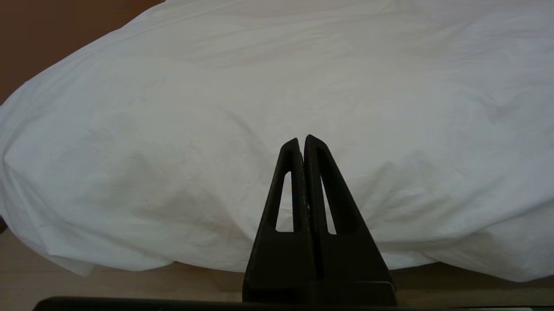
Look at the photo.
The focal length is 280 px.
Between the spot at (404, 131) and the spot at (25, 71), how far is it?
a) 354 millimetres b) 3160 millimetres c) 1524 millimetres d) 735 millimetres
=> c
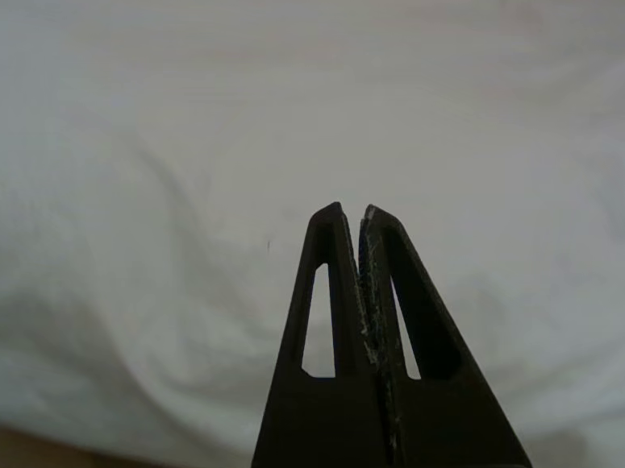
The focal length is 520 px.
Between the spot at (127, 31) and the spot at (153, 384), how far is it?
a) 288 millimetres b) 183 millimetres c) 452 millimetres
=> a
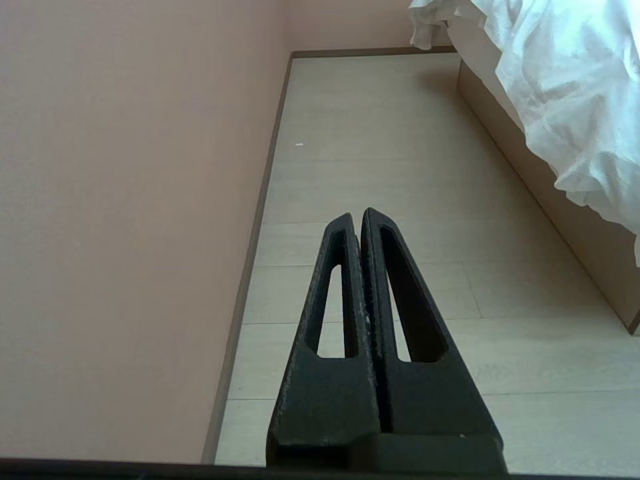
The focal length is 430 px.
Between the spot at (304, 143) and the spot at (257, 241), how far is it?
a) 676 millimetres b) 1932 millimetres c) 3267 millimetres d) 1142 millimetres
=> a
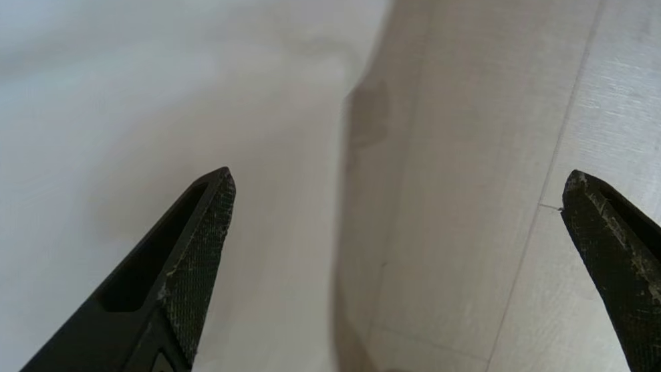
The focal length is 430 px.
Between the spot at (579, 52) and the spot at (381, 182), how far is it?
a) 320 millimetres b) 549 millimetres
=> a
